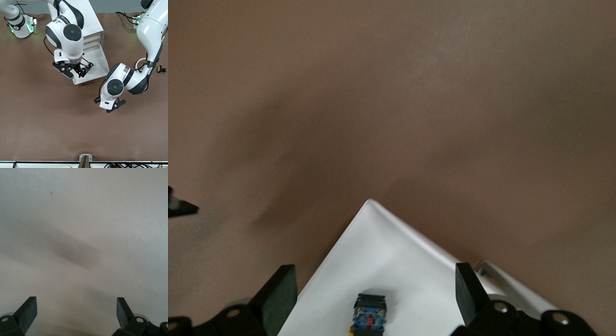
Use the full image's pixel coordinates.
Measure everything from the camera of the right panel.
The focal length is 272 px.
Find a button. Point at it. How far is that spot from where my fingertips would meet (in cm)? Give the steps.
Where the fingertips would meet: at (375, 267), depth ≈ 16.4 cm
Button: at (370, 313), depth ≈ 35.2 cm
Ahead = object depth - fingertip depth = 35.2 - 16.4 = 18.8 cm
Right of the fingertips ≈ -1.9 cm
Down from the fingertips ≈ 13.0 cm
Distance = sqrt(ahead^2 + right^2 + down^2) = sqrt(18.8^2 + (-1.9)^2 + 13.0^2) = 22.9 cm
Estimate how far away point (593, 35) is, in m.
0.386
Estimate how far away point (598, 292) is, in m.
0.412
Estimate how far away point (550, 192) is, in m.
0.397
